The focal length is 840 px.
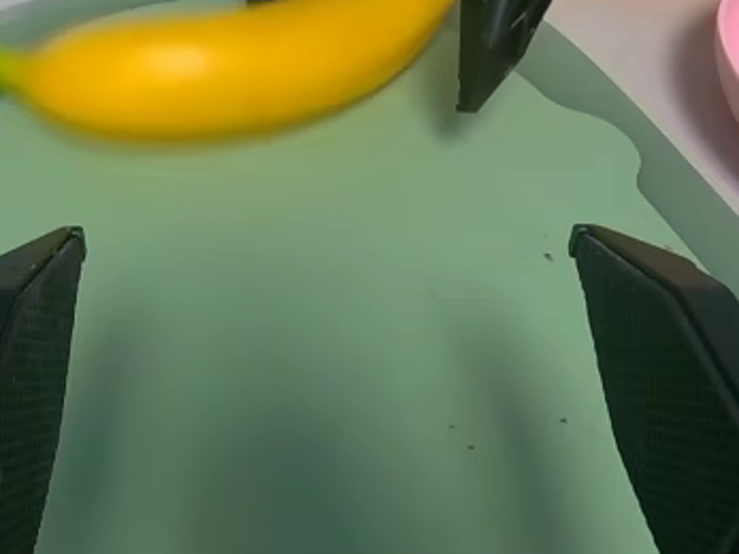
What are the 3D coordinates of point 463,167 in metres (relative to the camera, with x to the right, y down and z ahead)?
(0.026, -0.031, 0.242)

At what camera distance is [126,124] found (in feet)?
0.730

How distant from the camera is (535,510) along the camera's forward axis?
0.174 metres

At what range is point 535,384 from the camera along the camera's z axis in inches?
7.69

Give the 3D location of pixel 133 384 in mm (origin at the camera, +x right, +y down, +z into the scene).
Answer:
(-51, 23, 177)

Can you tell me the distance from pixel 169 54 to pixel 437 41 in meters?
0.099

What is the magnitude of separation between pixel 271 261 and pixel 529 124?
9.9cm

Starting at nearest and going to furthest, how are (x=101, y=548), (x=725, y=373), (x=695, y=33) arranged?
(x=725, y=373) → (x=101, y=548) → (x=695, y=33)

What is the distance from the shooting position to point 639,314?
111 mm

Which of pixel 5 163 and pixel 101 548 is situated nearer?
pixel 101 548

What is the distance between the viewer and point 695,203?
0.245 m

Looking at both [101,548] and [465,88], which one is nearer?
[101,548]

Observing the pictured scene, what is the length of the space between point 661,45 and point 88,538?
0.255 meters

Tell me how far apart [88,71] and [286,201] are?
0.218ft

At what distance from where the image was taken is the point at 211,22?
0.763 ft

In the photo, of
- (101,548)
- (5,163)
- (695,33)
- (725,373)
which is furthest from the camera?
(695,33)

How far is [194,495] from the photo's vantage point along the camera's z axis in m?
0.163

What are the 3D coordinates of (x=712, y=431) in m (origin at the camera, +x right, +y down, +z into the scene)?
(0.036, 0.016, 0.095)

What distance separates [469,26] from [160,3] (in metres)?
0.120

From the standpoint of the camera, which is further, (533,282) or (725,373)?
(533,282)

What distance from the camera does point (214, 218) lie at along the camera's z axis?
8.36 inches

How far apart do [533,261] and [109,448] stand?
11.5 cm

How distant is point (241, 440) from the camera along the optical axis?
0.173 metres
